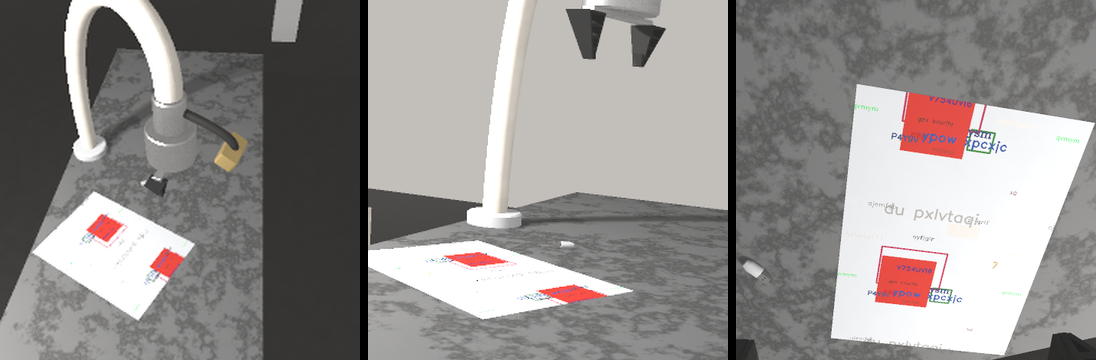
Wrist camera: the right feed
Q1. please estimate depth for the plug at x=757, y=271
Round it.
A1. Roughly 40 cm

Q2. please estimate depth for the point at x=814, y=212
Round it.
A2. Roughly 38 cm

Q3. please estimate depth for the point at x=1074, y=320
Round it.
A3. Roughly 46 cm

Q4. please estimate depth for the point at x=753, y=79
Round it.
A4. Roughly 33 cm

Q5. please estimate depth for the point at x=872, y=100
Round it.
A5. Roughly 34 cm

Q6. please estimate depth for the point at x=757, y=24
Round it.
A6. Roughly 31 cm

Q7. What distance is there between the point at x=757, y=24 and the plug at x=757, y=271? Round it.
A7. Roughly 24 cm

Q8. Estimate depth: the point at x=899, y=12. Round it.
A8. Roughly 31 cm

